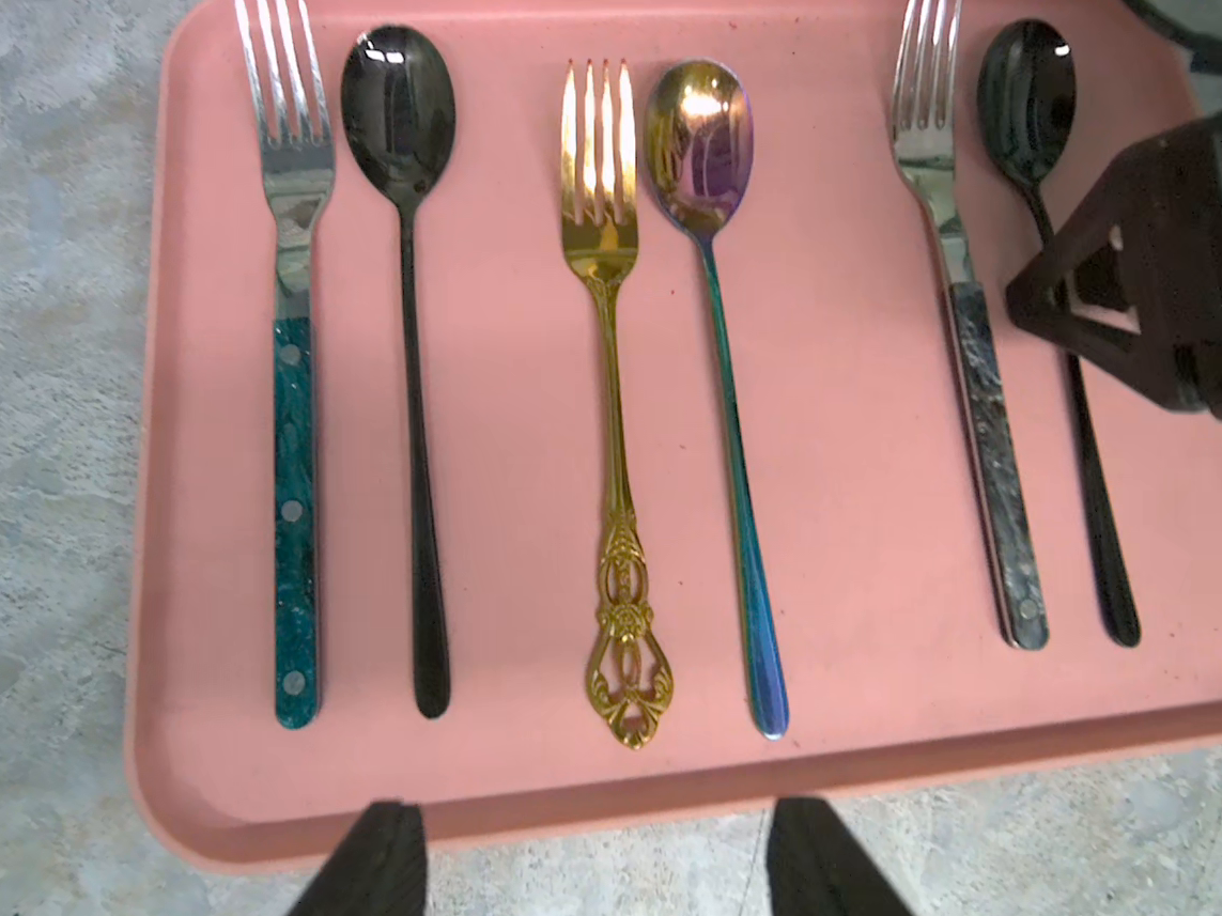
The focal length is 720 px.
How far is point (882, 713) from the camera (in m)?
0.223
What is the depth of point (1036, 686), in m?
0.229
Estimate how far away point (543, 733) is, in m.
0.213
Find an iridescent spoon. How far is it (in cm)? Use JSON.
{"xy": [698, 118], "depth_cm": 24.1}
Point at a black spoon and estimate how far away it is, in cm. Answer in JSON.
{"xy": [1026, 70], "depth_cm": 26.5}
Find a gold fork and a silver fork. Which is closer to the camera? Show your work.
Gold fork: pixel (599, 193), depth ≈ 25.1 cm
Silver fork: pixel (926, 60), depth ≈ 28.4 cm
Depths: 25.1 < 28.4
Answer: gold fork
